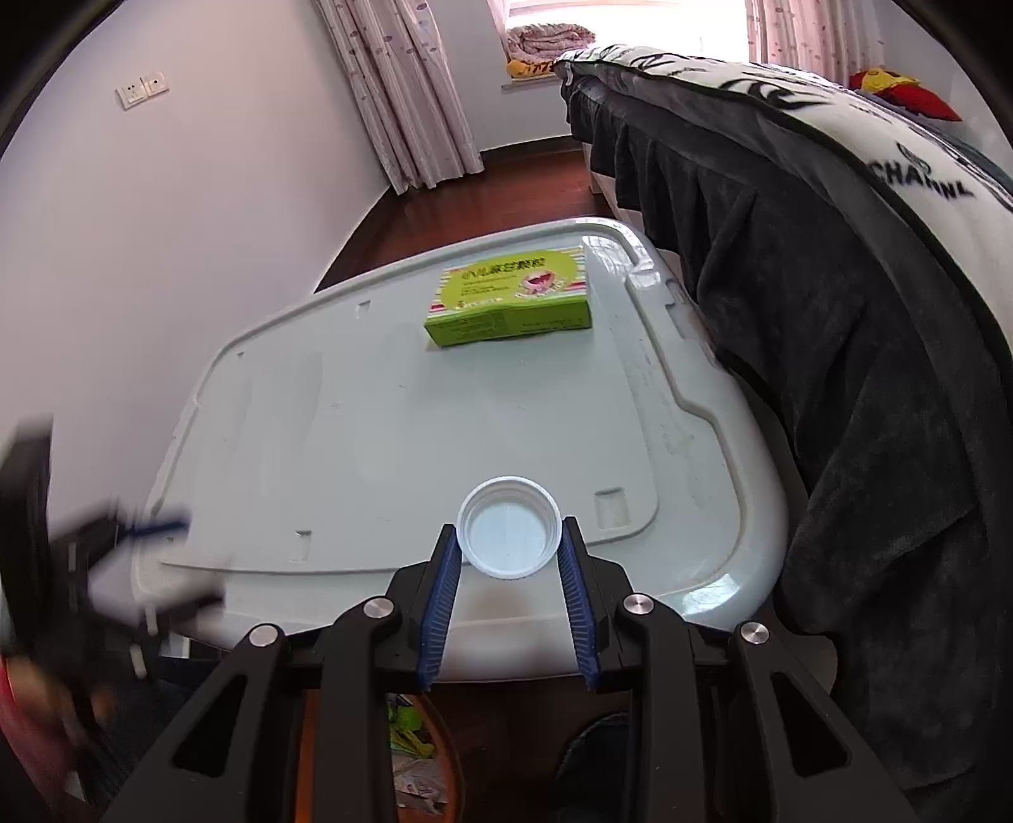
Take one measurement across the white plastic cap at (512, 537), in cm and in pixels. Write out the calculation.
Physical span ≈ 3.3 cm
Edges: (493, 478), (526, 577)
Span in pixels = √((526 - 493)² + (577 - 478)²) = 104 px
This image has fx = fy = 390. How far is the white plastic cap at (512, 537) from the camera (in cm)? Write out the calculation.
Distance = focal length × physical span / span in pixels = 390 × 3.3 / 104 = 12.4 cm
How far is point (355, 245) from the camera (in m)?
1.246
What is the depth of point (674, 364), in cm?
24.1
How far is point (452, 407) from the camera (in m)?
0.274
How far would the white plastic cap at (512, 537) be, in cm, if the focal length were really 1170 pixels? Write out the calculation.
Distance = focal length × physical span / span in pixels = 1170 × 3.3 / 104 = 37.1 cm
